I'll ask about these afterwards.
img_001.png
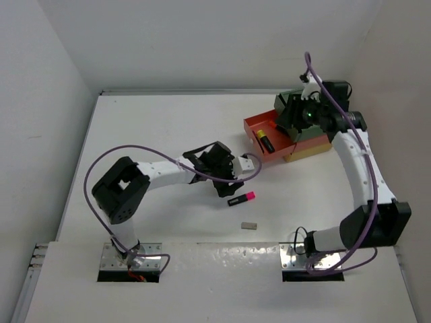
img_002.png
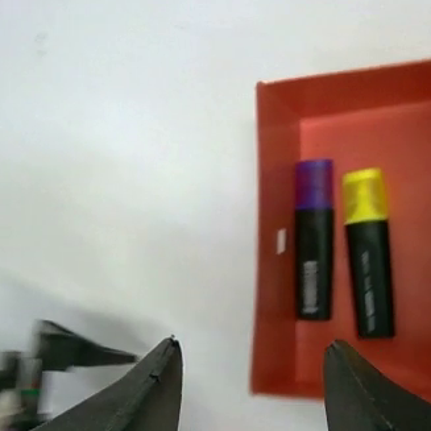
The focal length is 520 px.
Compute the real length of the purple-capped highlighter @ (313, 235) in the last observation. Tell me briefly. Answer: Estimated 10.3 centimeters.
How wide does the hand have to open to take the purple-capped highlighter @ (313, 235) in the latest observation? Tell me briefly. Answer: Roughly 2.4 centimeters.
